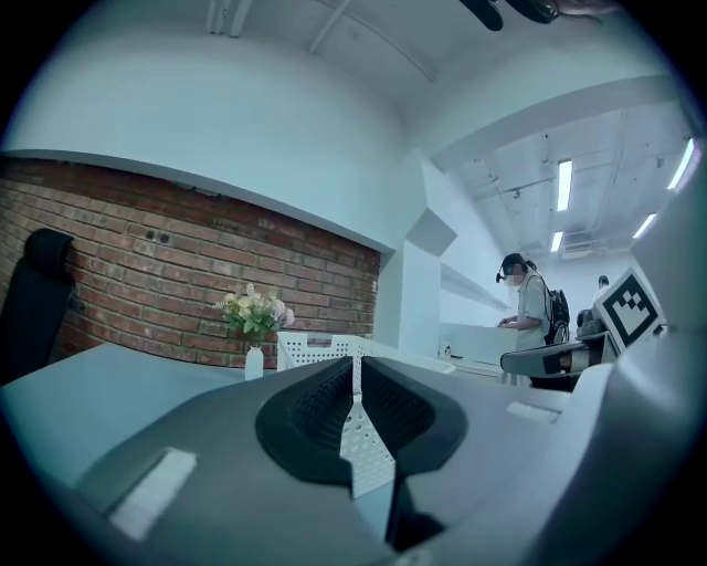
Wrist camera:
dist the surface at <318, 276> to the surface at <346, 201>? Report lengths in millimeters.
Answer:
They're about 383mm apart.
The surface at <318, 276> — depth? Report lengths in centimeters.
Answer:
78.4cm from the camera.
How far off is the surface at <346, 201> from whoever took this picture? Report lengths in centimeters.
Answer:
It's 75.1cm away.
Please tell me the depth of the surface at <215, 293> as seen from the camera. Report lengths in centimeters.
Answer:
Depth: 52.3cm.
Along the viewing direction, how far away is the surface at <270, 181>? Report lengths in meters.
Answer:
Somewhere near 0.547m.
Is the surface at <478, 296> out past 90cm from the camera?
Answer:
Yes.
